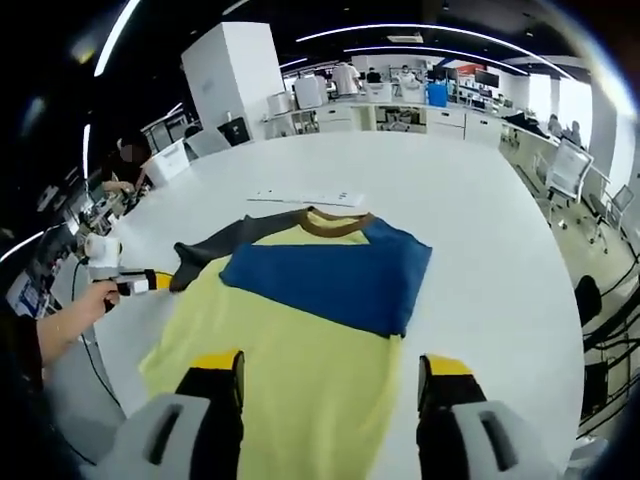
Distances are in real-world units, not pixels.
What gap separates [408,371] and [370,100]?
2.301 m

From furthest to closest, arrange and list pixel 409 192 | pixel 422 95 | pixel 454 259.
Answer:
pixel 422 95, pixel 409 192, pixel 454 259

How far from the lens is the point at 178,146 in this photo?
1008mm

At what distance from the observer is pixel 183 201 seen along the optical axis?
65.4 cm

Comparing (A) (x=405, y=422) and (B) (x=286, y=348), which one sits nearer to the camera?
(A) (x=405, y=422)

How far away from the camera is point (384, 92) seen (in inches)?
61.66

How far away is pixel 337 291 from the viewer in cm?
26.5

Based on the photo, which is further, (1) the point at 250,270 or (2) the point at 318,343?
(1) the point at 250,270

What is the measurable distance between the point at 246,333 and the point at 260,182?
1.544 feet

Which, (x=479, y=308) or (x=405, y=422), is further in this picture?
(x=479, y=308)

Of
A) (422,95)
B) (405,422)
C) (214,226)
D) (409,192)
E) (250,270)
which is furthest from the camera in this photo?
(422,95)

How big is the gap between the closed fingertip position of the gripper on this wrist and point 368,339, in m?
0.102

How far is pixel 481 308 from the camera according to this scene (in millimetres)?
211

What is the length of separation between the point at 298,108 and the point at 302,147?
186.0 cm

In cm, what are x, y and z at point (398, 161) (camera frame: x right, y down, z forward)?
(19.7, -26.9, 52.8)

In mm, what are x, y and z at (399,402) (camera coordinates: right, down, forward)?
(70, 145, 164)

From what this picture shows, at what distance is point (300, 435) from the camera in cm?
15.4

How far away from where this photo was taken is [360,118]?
2.076m

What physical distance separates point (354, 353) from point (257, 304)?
14.8cm

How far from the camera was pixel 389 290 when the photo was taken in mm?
248

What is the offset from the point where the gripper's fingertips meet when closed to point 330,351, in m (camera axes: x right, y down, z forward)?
(-0.009, 0.049, 0.088)

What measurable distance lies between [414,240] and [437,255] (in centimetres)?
4.2

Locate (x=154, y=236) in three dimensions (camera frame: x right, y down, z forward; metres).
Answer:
(-0.570, -0.067, 0.514)

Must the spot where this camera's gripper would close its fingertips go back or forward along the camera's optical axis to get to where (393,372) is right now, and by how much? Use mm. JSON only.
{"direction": "forward", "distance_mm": 58}

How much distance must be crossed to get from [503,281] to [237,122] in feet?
9.489

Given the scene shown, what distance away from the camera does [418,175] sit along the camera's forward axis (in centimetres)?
45.6

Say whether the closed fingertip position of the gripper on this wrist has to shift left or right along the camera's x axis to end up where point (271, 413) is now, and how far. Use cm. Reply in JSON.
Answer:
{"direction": "left", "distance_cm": 7.2}
